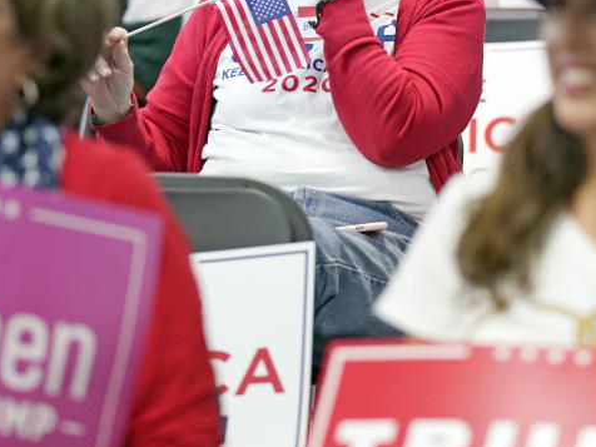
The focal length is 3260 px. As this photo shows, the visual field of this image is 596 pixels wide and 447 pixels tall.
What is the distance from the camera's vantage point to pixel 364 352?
361 cm

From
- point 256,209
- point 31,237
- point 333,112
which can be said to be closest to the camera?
point 31,237

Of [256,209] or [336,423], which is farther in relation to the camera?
[256,209]

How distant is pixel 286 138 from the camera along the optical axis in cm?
666

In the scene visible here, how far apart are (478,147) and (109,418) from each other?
4043 millimetres

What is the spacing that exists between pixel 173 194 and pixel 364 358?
1.83 meters

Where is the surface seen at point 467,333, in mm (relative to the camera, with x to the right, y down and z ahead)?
(198, 129, 3819)

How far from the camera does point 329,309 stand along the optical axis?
5.83 meters

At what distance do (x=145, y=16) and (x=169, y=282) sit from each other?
6076 millimetres

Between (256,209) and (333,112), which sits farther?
(333,112)

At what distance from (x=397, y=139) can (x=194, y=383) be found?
2.54m

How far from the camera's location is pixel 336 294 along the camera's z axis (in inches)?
229

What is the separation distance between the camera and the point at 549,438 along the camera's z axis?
11.6 ft

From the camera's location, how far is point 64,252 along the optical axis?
11.5 ft

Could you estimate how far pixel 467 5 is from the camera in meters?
6.69

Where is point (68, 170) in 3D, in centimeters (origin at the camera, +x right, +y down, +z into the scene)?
(-27, -6, 388)

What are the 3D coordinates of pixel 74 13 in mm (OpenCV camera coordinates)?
(-264, -248, 3849)

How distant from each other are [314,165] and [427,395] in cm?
298

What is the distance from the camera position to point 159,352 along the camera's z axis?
3.74 metres

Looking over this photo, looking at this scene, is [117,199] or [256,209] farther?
[256,209]

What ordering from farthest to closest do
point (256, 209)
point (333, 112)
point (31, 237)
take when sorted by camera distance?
point (333, 112) → point (256, 209) → point (31, 237)

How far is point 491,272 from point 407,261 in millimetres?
179

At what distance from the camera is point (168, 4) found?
991 centimetres
